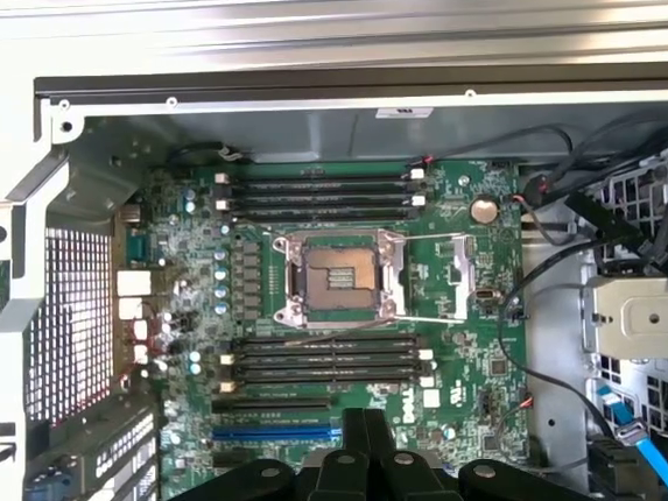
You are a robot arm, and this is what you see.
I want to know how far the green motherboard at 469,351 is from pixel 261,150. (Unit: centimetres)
22.0
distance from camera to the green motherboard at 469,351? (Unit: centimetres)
35.8
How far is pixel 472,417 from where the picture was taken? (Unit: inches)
14.0
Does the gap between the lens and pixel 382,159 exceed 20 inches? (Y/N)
N
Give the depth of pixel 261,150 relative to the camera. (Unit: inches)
13.2
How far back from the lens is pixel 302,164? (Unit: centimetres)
36.2
